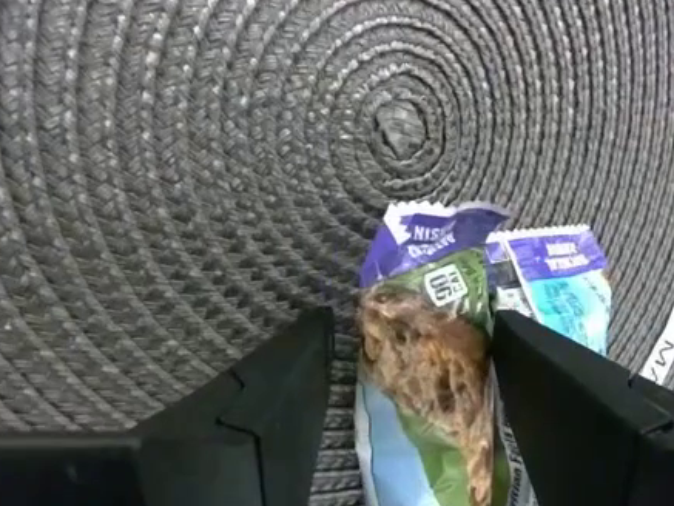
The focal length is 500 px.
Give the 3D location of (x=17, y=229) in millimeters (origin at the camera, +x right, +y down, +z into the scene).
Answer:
(-49, -4, 80)

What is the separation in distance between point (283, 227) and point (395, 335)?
0.03 metres

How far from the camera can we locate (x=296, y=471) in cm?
7.7

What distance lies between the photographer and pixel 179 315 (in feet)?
0.30

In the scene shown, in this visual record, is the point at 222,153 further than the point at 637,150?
No

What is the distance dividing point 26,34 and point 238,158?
3.4 cm

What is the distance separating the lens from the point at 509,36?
105mm

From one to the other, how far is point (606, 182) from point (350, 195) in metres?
0.07

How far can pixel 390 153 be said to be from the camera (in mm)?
100

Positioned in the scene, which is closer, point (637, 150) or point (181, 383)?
point (181, 383)

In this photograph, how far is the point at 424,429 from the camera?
95mm

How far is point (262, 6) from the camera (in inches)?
3.35

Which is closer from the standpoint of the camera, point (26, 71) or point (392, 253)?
point (26, 71)

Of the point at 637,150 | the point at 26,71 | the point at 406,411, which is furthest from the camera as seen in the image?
the point at 637,150

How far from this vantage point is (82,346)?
0.09 m

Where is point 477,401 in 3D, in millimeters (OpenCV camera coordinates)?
(27, 29, 95)

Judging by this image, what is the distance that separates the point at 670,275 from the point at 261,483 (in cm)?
14.0

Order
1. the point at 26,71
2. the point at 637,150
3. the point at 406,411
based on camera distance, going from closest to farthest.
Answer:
the point at 26,71 → the point at 406,411 → the point at 637,150

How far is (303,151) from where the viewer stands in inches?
3.68

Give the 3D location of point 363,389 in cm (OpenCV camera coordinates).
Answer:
(0.5, 2.8, 10.1)

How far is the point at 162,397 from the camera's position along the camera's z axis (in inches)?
3.73

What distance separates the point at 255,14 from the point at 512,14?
5.5 cm

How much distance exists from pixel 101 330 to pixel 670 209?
0.15 meters
